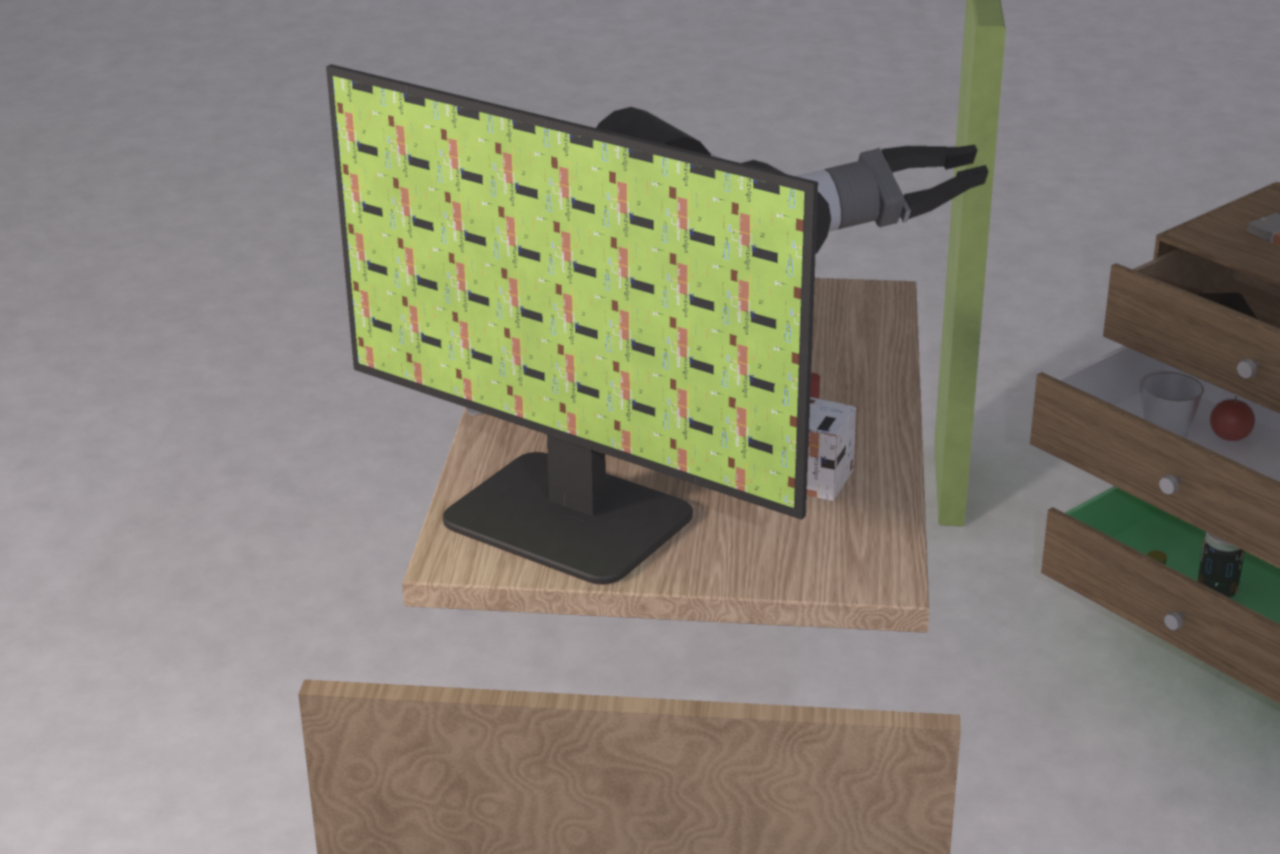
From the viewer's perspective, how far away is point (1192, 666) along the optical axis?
10.598 ft

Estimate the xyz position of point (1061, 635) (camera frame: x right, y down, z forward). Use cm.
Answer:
(68.8, 34.0, 330.6)

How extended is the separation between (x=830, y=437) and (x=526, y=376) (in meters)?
0.318

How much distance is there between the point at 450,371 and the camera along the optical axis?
2083mm

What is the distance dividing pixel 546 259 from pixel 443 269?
136 mm

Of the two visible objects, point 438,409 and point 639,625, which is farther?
point 438,409

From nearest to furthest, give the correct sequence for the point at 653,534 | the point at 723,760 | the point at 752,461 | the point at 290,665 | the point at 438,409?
1. the point at 723,760
2. the point at 752,461
3. the point at 653,534
4. the point at 290,665
5. the point at 438,409

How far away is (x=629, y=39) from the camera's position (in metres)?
5.846

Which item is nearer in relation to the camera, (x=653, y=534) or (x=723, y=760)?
(x=723, y=760)

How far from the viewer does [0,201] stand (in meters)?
4.881

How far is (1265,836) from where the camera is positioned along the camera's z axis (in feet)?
9.457

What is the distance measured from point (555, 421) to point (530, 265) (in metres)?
0.168

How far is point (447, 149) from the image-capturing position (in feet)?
6.406

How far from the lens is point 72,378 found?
161.52 inches

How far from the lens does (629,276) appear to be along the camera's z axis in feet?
6.206

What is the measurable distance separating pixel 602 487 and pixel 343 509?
166.9 centimetres

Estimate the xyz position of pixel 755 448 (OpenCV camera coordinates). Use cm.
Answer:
(10.8, 2.0, 189.5)

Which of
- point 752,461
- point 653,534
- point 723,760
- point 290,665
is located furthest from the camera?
point 290,665

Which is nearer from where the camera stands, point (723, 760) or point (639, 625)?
point (723, 760)

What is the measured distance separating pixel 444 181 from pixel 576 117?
3.395 m

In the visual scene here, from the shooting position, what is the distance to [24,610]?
3.397 meters

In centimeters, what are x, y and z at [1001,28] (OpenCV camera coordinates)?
(55.9, -61.6, 313.2)

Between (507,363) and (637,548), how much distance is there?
226 mm
